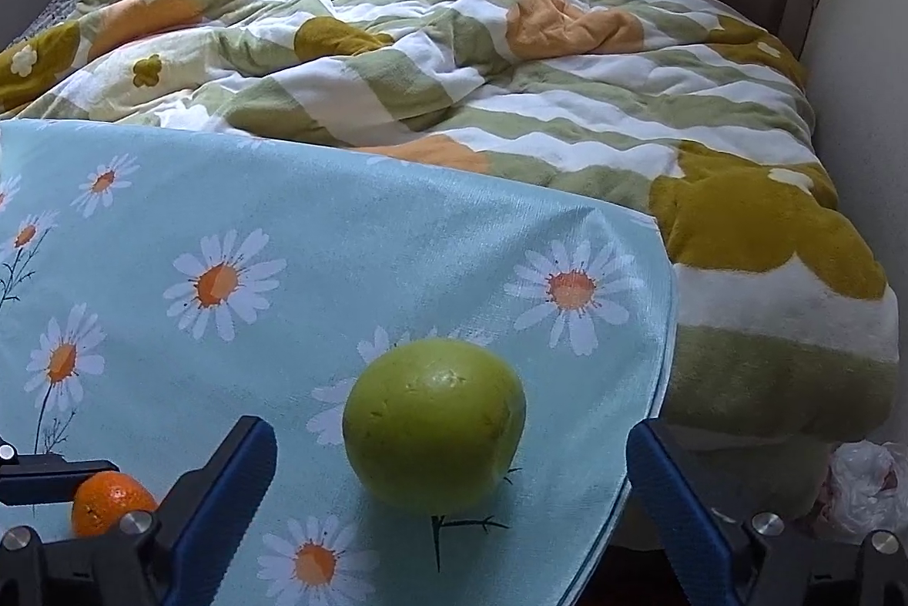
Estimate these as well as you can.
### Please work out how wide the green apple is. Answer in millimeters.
46 mm

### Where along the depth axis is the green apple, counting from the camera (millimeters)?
111 mm

